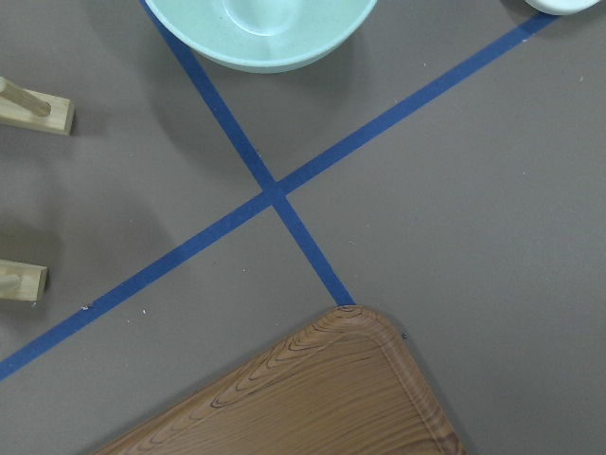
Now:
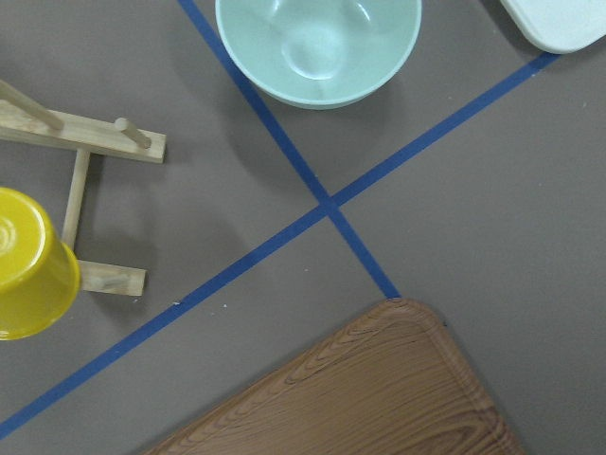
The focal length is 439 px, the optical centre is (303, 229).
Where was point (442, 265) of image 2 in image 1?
[406, 268]
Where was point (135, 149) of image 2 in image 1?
[30, 116]
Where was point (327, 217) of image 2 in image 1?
[271, 207]
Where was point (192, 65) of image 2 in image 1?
[109, 14]
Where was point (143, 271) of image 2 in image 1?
[41, 269]
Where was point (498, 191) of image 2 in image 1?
[476, 181]
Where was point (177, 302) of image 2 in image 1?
[86, 307]
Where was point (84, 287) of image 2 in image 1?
out of view
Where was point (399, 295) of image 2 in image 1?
[352, 302]
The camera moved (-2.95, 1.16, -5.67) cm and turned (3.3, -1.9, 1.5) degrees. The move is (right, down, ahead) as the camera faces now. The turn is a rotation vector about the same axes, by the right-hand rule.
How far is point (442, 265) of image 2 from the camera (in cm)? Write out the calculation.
In image 1: (406, 268)
Lens distortion: small
Corrected for the turn = (406, 268) rotated by (-3.3, 1.9, -1.5) degrees = (424, 291)
Disparity in y = 291 − 265 = 26 px
Pixels from centre = 291 − 229 = 62 px
Depth = (focal length × move down − pixels from centre × move ahead) / disparity = (439 × 1.16 − 62 × (-5.67)) / 26 = (509.24 − (-351.54)) / 26 = 860.78 / 26 = 33.1 cm
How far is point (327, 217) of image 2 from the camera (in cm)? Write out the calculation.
In image 1: (271, 207)
Lens distortion: small
Corrected for the turn = (271, 207) rotated by (-3.3, 1.9, -1.5) degrees = (285, 233)
Disparity in x = 285 − 327 = -42 px
Pixels from centre = 285 − 303 = -18 px
Depth = (focal length × move right − pixels from centre × move ahead) / disparity = (439 × (-2.95) − (-18) × (-5.67)) / (-42) = (-1295.05 − 102.06) / (-42) = -1397.11 / (-42) = 33.3 cm
